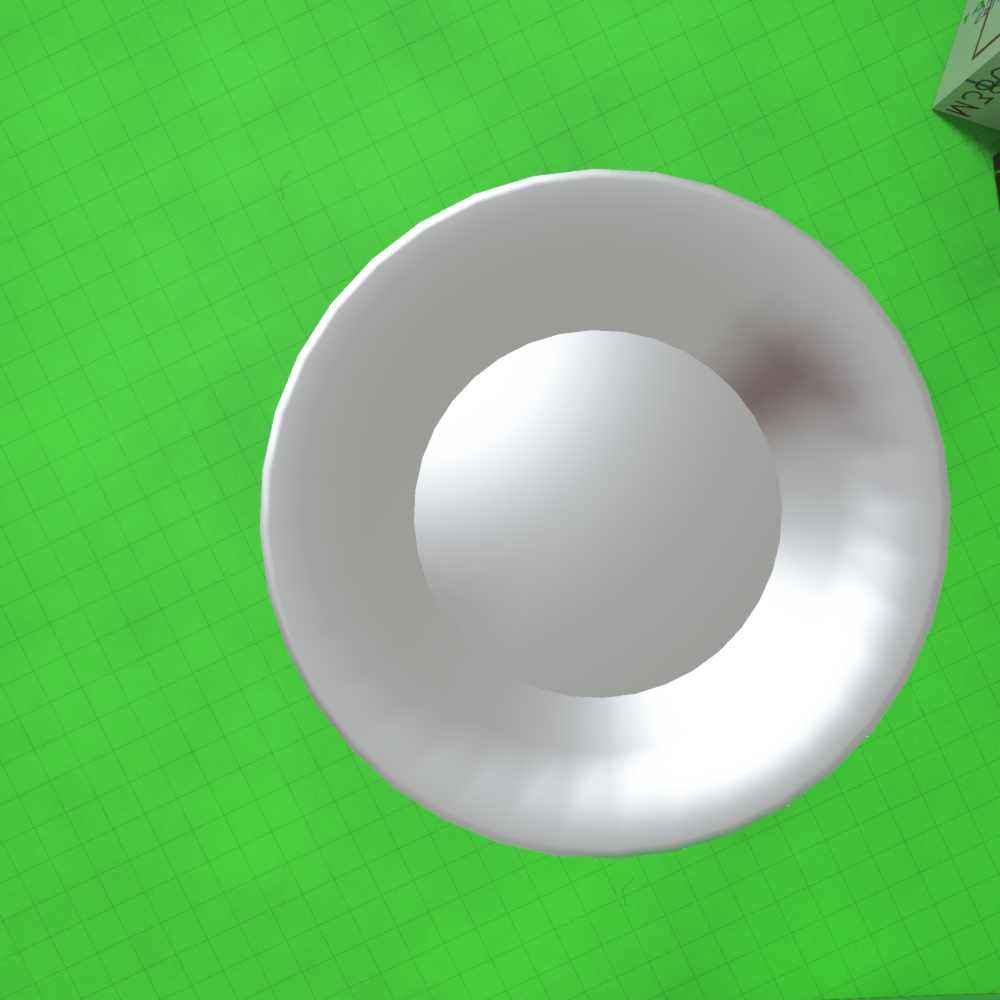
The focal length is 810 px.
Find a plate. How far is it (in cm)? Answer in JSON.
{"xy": [605, 513], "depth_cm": 26.8}
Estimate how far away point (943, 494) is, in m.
0.249
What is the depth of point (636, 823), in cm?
25.5
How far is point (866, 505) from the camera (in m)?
0.258
